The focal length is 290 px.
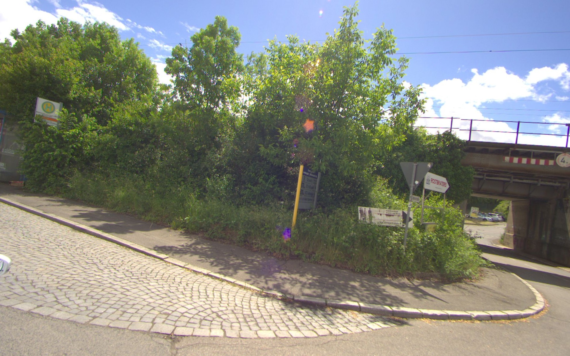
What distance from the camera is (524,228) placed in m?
25.4

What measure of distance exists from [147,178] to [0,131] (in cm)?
911

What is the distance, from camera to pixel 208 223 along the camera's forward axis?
787 centimetres

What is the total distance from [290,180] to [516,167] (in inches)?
519

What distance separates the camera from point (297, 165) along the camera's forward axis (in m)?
9.92

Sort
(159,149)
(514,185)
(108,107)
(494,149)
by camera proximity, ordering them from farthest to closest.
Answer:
1. (514,185)
2. (494,149)
3. (108,107)
4. (159,149)

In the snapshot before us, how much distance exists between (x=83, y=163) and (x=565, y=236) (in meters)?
27.8

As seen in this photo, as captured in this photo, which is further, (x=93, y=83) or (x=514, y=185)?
(x=514, y=185)

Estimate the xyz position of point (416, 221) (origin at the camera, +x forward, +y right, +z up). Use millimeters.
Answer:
(8632, 3834, -995)

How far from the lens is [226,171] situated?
10515mm

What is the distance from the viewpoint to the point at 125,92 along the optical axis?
1401 cm

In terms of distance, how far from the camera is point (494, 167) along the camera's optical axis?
15495mm

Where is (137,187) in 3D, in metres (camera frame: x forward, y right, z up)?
(10.55, -5.38, -0.06)

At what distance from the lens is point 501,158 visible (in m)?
15.4

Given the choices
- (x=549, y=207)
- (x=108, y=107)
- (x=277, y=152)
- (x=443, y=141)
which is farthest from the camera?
(x=549, y=207)

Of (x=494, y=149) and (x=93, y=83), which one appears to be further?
(x=494, y=149)

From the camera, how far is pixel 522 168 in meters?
15.1

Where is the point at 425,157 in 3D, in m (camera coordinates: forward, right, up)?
(13.90, 6.60, 1.32)

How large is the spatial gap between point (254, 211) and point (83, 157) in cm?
820

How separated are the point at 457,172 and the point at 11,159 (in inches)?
834

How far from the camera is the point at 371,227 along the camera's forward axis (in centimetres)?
733

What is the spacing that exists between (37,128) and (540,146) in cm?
2530

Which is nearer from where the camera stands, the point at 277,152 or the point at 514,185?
the point at 277,152
